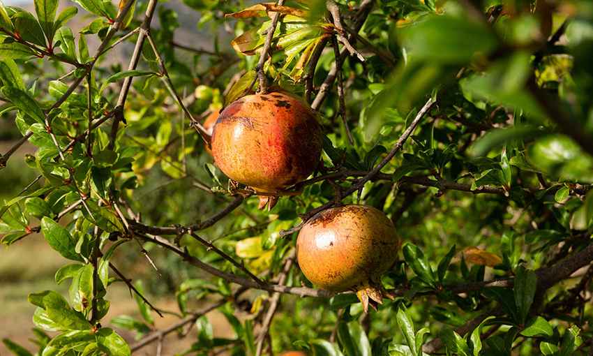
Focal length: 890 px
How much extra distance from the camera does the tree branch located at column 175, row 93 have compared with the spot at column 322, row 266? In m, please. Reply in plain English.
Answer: The tree branch located at column 175, row 93 is 0.129 m farther back.
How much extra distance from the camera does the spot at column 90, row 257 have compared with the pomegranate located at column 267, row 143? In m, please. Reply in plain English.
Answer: The spot at column 90, row 257 is 0.115 m farther back.
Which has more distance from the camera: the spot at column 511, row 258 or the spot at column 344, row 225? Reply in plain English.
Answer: I'd go with the spot at column 511, row 258.
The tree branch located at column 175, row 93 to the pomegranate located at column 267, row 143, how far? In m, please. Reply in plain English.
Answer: Roughly 0.190 m.
